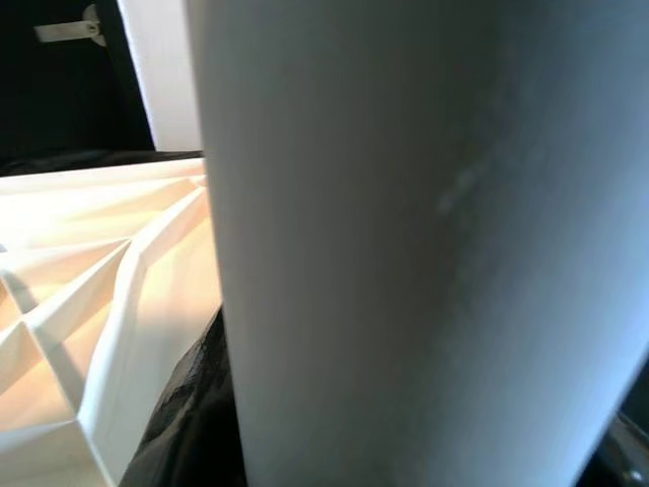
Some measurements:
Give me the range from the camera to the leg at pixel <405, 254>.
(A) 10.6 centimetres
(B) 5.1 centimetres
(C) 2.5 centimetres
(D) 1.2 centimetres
(B)
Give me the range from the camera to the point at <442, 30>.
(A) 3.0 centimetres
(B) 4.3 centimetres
(B)
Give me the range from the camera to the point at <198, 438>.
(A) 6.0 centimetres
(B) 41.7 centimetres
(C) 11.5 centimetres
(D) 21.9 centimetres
(A)
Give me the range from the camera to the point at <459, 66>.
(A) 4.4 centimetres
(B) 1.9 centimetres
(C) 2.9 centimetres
(A)
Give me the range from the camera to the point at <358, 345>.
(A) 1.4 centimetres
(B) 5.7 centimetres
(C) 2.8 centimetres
(B)
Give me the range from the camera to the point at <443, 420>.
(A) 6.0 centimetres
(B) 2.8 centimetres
(A)
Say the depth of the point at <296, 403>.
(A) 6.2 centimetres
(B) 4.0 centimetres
(A)
